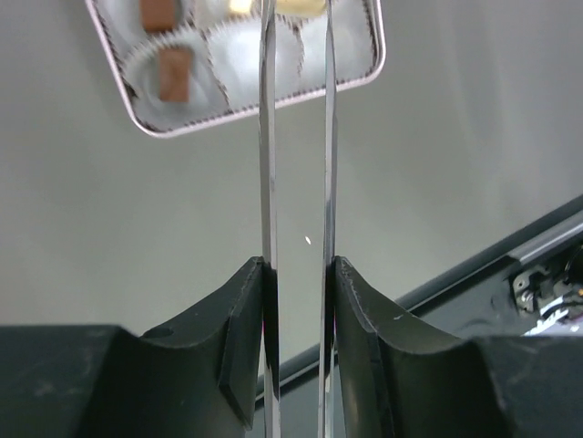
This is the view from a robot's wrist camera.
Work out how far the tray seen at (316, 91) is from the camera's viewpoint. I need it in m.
0.256

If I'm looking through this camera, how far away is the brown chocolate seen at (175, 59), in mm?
245

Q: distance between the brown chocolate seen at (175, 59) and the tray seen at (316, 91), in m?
0.101

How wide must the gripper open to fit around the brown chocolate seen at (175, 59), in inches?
0.8

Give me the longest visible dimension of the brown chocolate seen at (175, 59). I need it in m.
0.036

